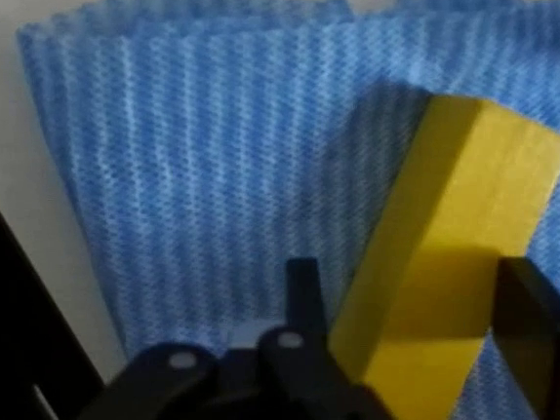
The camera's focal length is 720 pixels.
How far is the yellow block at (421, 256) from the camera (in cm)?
17.6
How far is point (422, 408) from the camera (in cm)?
17.3
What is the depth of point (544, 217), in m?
0.198
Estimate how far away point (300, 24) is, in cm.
16.0
